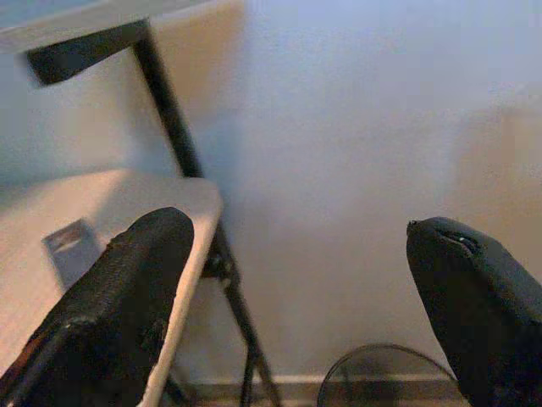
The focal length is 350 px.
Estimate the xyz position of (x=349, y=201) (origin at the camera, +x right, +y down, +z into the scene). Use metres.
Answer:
(0.105, -0.002, 0.484)

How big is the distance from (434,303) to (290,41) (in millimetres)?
337

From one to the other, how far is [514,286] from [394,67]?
0.36 metres

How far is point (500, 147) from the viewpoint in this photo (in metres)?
0.42

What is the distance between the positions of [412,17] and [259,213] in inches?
11.80

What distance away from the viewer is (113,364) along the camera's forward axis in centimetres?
6.2

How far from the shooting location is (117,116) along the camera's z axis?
41.2 centimetres

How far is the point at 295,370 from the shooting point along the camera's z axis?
31.45 inches

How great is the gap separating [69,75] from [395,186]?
1.267 ft

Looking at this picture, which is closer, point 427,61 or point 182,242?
point 182,242

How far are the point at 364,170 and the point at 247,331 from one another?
32.8 cm

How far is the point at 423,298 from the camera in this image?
9.3 cm

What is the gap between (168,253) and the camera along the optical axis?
0.277ft

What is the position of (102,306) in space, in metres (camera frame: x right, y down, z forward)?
(-0.030, 0.018, 0.060)

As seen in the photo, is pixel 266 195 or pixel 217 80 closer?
pixel 217 80

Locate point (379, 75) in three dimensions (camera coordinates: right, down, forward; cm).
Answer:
(11.6, -14.0, 37.8)

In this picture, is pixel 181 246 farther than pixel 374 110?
No

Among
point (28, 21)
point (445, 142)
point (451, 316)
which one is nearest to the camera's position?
point (451, 316)

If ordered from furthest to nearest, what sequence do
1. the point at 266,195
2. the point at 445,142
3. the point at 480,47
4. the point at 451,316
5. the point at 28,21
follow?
the point at 266,195
the point at 445,142
the point at 480,47
the point at 28,21
the point at 451,316

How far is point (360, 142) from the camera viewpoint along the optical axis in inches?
16.86

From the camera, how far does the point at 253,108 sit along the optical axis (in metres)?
0.41

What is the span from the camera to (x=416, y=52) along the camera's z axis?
363 mm

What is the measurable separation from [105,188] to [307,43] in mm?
278
